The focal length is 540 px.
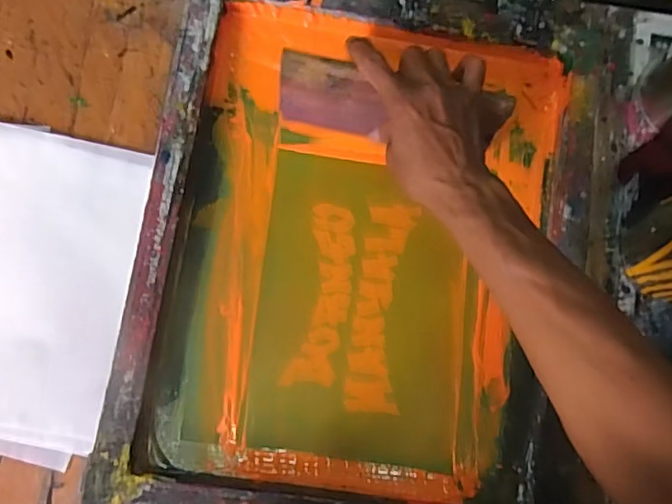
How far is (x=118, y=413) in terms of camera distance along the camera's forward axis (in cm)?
44.5

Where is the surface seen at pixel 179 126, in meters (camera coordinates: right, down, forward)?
(-0.141, -0.111, 0.506)

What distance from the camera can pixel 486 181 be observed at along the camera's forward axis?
1.307 ft

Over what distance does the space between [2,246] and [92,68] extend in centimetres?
19.2

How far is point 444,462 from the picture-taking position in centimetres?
46.8

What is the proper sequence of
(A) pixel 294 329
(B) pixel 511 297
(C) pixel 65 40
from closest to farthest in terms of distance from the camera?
(B) pixel 511 297, (A) pixel 294 329, (C) pixel 65 40

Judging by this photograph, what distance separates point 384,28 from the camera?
1.777 ft

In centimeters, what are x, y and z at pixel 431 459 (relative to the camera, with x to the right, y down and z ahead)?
(8.8, 18.9, 46.8)

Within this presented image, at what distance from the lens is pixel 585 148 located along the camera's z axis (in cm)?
51.1

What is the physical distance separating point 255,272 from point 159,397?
0.459 feet

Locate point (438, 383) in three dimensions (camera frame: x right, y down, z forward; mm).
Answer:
(96, 124, 485)

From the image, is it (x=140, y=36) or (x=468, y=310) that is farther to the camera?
(x=140, y=36)

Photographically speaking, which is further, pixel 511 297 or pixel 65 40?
pixel 65 40

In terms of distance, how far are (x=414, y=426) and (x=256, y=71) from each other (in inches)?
14.71

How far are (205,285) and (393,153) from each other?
0.692 feet

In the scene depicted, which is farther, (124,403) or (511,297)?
(124,403)

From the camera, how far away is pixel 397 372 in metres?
0.487

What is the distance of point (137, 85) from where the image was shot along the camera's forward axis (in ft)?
1.804

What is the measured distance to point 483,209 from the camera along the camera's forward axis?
0.384m

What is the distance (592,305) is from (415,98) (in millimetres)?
196

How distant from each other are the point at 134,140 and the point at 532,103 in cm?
39.5

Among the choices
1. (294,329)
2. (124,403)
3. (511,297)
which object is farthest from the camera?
(294,329)

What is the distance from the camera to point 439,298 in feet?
1.642
